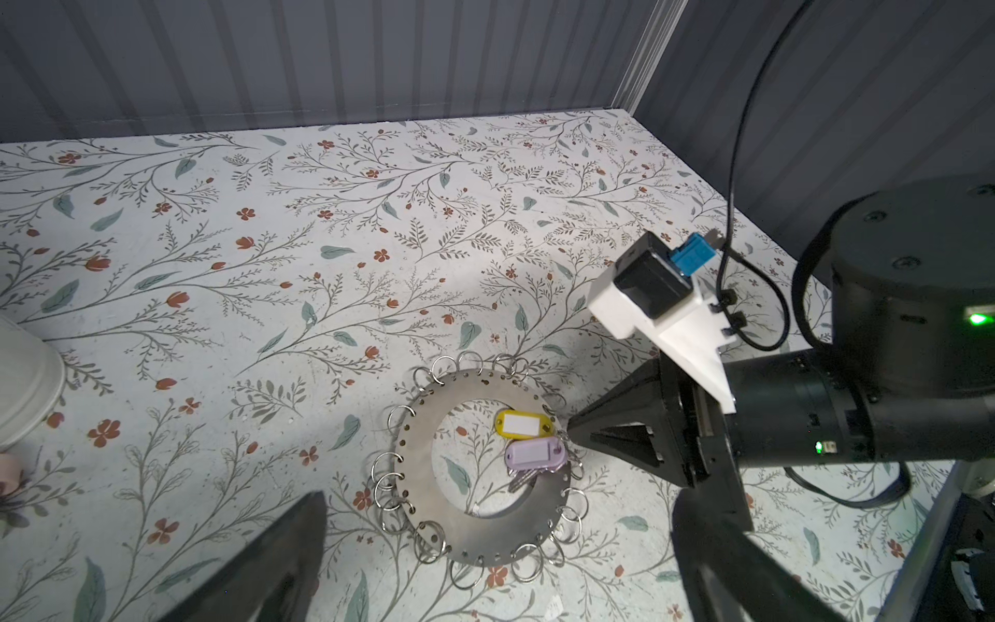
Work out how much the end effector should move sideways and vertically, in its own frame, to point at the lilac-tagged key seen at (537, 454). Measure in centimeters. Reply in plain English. Aligning the claw with the lilac-tagged key seen at (537, 454) in the gripper's frame takes 3.4 centimetres right and 13.6 centimetres down.
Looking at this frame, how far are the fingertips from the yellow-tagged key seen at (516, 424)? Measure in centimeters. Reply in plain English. Estimated at 20.5 centimetres.
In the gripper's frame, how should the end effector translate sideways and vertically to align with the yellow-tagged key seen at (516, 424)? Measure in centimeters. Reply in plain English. The sideways and vertical offset from the gripper's axis to the yellow-tagged key seen at (516, 424) is 1.8 centimetres right and 12.4 centimetres down.
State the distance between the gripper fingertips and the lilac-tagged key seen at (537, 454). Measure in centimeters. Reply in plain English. About 19.9 centimetres from the lilac-tagged key seen at (537, 454).
